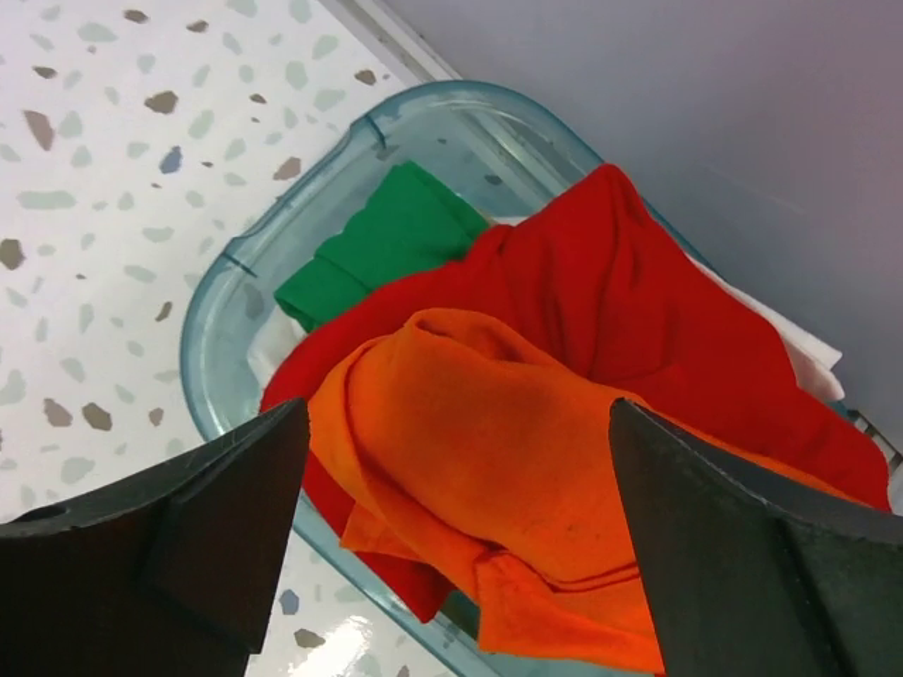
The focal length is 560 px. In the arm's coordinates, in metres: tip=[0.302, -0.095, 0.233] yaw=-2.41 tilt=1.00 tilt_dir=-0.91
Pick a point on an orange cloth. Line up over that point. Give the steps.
Orange cloth: at (466, 440)
Spot straight below the gripper: (445, 414)
Gap right in the picture: about 0.008 m
Gap up in the picture: about -0.010 m
Picture right, in the arm's axes = (cos(yaw), sin(yaw)) = (cos(-2.41), sin(-2.41)) = (-0.744, -0.668)
Picture up, in the arm's axes = (-sin(yaw), cos(yaw)) = (0.668, -0.744)
Move = gap right * picture right + gap up * picture up = 0.008 * (-0.744, -0.668) + (-0.010) * (0.668, -0.744) = (-0.013, 0.002) m
Target = tip + move = (0.302, -0.095) + (-0.013, 0.002) = (0.289, -0.093) m
Distance to move = sqrt((-0.013)^2 + 0.002^2) = 0.013 m
Lined up before moving (within 0.02 m)? 0.013 < 0.02, so yes
